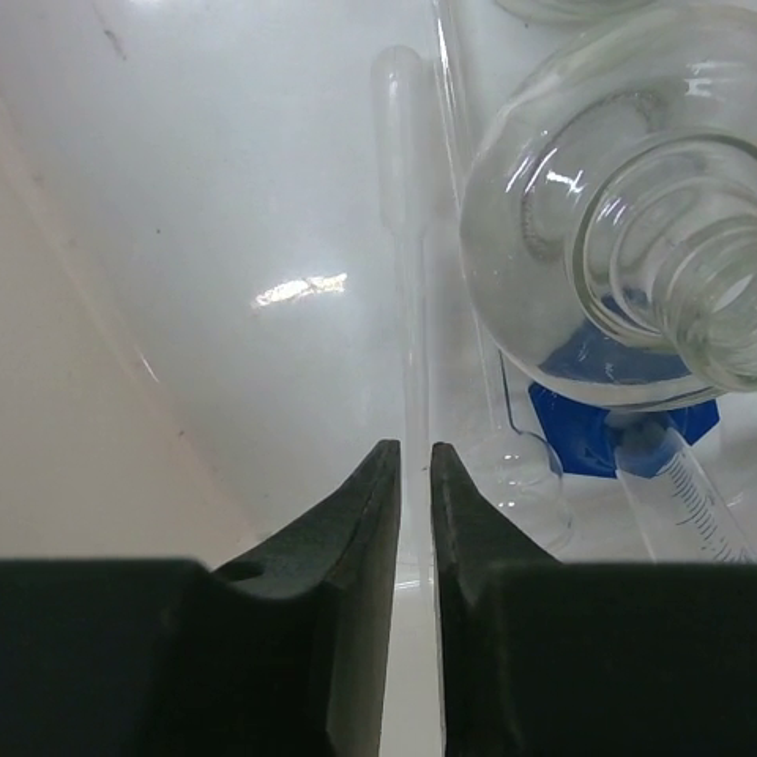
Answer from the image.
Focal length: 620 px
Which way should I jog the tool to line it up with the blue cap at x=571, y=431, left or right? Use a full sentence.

To grasp the blue cap at x=571, y=431, the jaws have to slide right.

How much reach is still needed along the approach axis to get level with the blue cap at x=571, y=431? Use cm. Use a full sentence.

Counting only the direction the gripper points, the blue cap at x=571, y=431 is ahead of the jaw tips by 2.4 cm.

